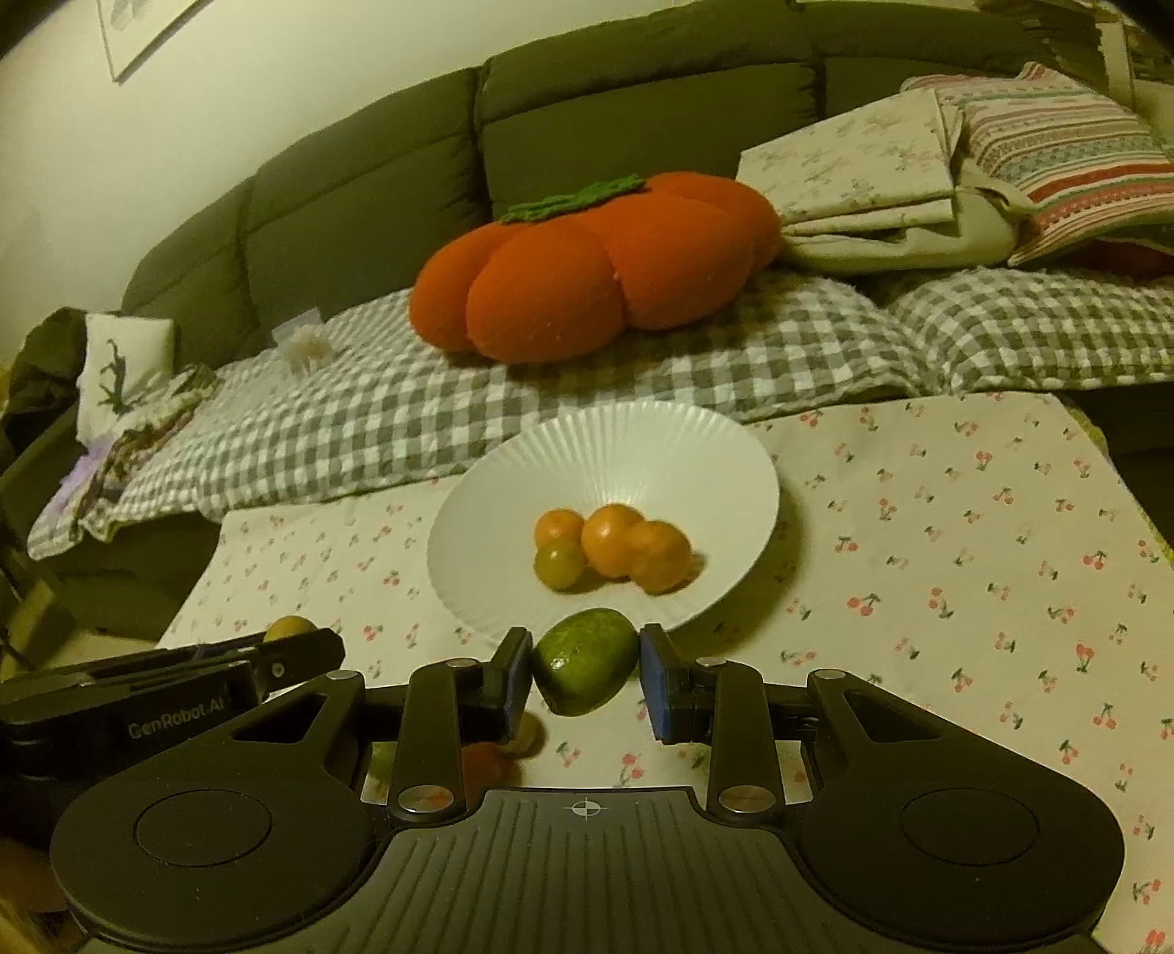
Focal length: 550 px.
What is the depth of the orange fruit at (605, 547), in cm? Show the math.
True size ≈ 4.0 cm
Opposite edges: (599, 574), (617, 504)
Size in the image = √((617 - 599)² + (574 - 504)²) = 72 px
Distance = focal length × true size / size in the image = 550 × 4.0 / 72 = 30.6 cm
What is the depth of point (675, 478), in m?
0.353
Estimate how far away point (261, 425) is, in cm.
53.6
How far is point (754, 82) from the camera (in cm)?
63.6
